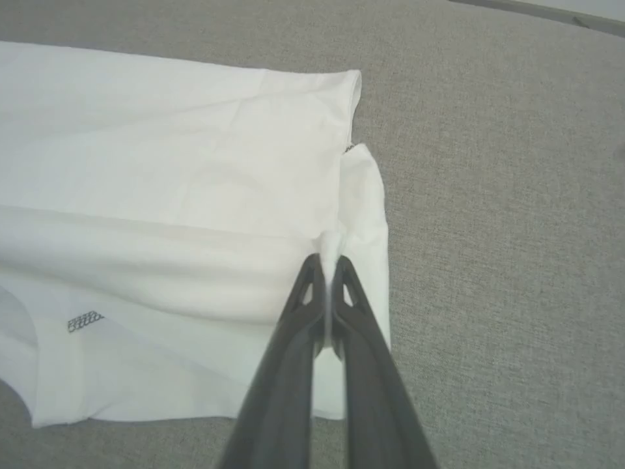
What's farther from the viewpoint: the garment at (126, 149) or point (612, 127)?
Point (612, 127) is further.

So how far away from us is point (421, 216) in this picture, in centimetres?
About 18.4 centimetres from the camera.

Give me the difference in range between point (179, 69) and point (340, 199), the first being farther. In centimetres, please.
Approximately 5.3 centimetres.

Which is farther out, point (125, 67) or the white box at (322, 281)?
I can't answer that: there isn't a white box in the photo.

